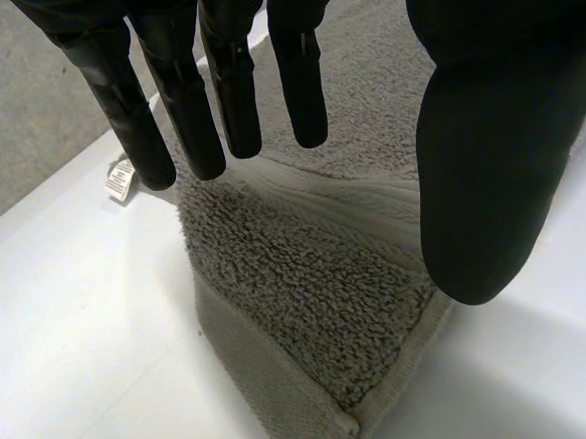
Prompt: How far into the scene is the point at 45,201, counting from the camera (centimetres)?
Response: About 47.7 centimetres from the camera.

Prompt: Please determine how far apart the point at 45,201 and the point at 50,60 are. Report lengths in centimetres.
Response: 22.7 centimetres or so.

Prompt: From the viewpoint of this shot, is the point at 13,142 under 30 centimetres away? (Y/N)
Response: N

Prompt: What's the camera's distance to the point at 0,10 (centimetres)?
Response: 52.3 centimetres, roughly.

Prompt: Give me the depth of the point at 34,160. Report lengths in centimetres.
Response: Somewhere near 58.6 centimetres.

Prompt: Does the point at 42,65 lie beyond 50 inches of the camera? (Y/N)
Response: N

